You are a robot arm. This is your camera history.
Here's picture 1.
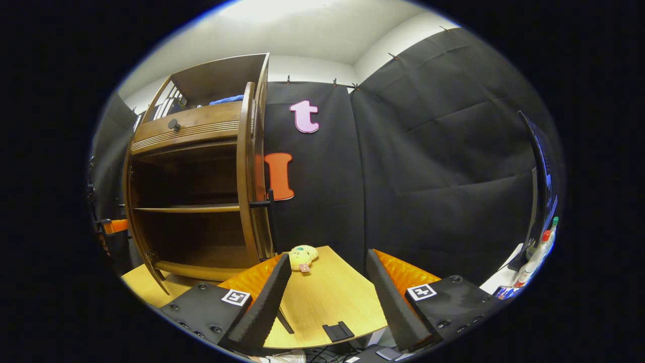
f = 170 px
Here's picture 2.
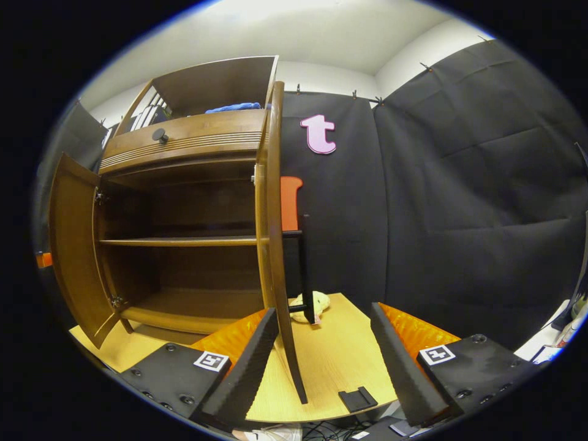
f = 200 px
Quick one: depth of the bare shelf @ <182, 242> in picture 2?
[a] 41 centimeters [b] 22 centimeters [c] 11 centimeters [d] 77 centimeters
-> [a] 41 centimeters
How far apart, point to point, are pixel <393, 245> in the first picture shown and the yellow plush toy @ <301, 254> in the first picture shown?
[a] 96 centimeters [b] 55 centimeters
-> [b] 55 centimeters
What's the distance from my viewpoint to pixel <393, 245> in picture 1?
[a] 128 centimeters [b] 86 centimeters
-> [b] 86 centimeters
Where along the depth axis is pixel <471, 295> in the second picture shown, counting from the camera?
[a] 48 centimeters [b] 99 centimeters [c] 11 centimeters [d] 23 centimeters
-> [a] 48 centimeters
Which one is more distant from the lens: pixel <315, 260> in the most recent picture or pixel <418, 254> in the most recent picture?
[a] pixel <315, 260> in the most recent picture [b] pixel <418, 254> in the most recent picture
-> [a] pixel <315, 260> in the most recent picture
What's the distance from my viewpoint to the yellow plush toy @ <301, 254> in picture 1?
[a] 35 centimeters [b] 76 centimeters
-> [b] 76 centimeters
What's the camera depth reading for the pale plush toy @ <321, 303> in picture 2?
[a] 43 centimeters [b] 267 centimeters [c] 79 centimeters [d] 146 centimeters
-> [c] 79 centimeters
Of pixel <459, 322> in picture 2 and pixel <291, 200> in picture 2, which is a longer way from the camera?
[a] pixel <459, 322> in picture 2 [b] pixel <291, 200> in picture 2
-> [b] pixel <291, 200> in picture 2
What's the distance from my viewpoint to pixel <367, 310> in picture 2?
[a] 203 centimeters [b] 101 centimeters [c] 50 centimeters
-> [b] 101 centimeters
